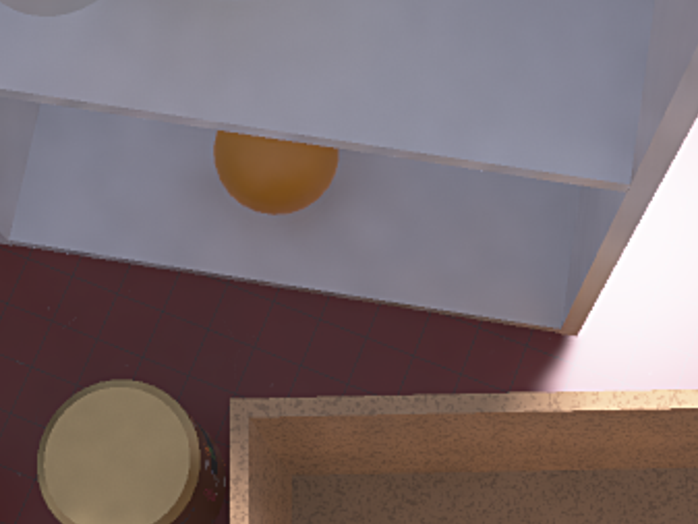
Going straight from the point at x=353, y=286 to the can located at x=131, y=469 covers 0.174 meters.
Going straight from the point at x=558, y=191 to the point at x=216, y=336 covers 0.196 meters.
Going straight from the point at x=334, y=253 to the point at x=17, y=73 covers 0.284 meters.
Going straight from the point at x=638, y=121 to the point at x=375, y=181 covers 0.289 meters.
Looking through the camera, the can located at x=131, y=469 is about 0.696 meters away.
